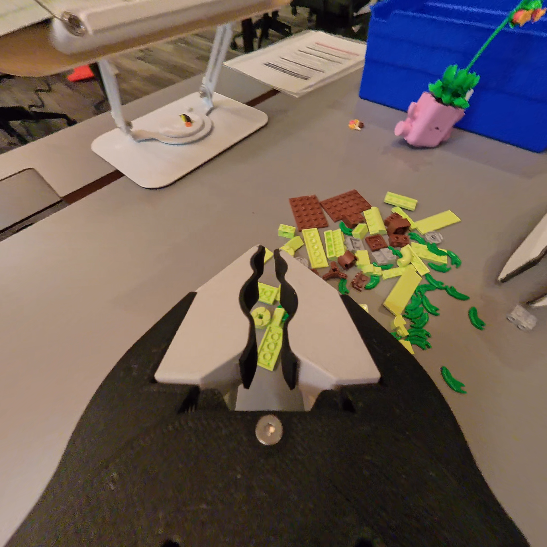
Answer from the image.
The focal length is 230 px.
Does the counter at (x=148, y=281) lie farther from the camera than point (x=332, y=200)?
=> No.
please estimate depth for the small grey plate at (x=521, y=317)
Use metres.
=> 0.183
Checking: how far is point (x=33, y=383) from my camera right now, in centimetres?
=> 17.0
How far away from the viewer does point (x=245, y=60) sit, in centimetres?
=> 48.2
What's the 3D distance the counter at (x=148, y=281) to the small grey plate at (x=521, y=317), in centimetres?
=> 31.9
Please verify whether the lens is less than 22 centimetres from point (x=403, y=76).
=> No.
